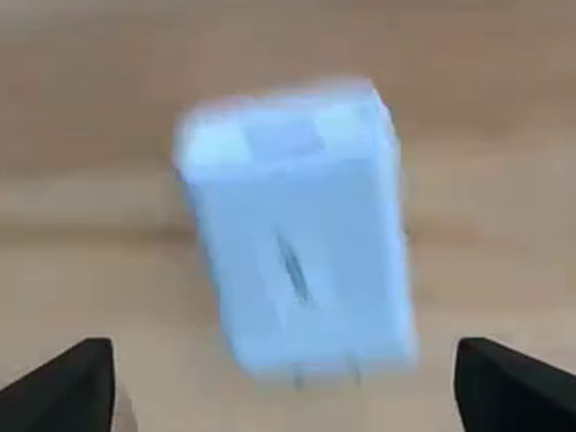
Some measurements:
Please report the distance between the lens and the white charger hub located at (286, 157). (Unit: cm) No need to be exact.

It's about 11 cm away.

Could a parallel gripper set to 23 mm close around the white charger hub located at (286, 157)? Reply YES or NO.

NO.

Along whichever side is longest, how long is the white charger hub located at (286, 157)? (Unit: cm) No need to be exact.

close to 6 cm

